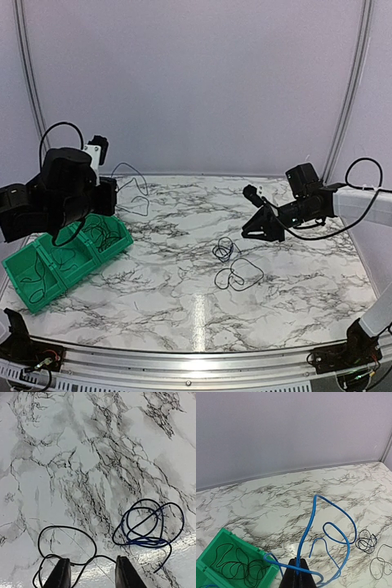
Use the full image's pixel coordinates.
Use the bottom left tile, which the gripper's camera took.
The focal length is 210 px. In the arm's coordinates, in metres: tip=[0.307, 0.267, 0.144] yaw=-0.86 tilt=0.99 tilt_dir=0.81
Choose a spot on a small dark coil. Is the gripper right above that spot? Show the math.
Small dark coil: at (148, 526)
Spot straight below the gripper: (111, 570)
Offset right in the image: about 0.044 m
Offset up in the image: about 0.047 m
Image right, in the arm's axes = (cos(yaw), sin(yaw)) = (cos(-0.86), sin(-0.86)) = (0.652, -0.758)
Image up, in the arm's axes = (-sin(yaw), cos(yaw)) = (0.758, 0.652)
Move = offset right * image right + offset up * image up = 0.044 * (0.652, -0.758) + 0.047 * (0.758, 0.652) = (0.064, -0.003) m
Target = tip + move = (0.307, 0.267) + (0.064, -0.003) = (0.371, 0.264) m
Distance to move = sqrt(0.064^2 + (-0.003)^2) = 0.064 m
Lined up (within 0.02 m)? 0.064 >= 0.02, so no
